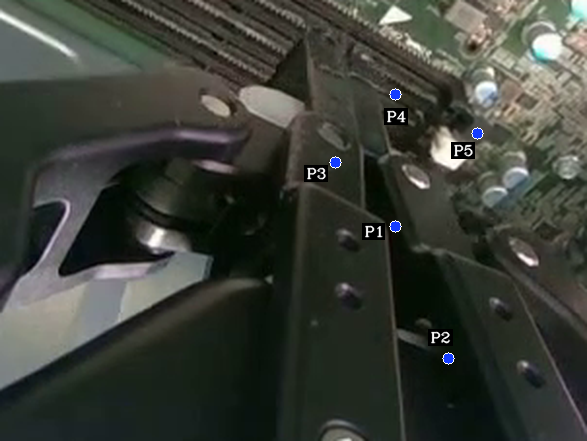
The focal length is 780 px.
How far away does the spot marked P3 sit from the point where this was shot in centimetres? The spot marked P3 sits about 11.3 centimeters away.
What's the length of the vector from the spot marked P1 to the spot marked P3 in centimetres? My estimate is 1.3 centimeters.
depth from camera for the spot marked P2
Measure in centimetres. That's 9.2 centimeters.
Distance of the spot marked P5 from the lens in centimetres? Depth: 20.7 centimeters.
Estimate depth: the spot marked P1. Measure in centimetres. I'd say 11.2 centimeters.
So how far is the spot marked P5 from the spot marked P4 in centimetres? roughly 2.6 centimeters
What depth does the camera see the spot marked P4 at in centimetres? Its depth is about 21.8 centimeters.
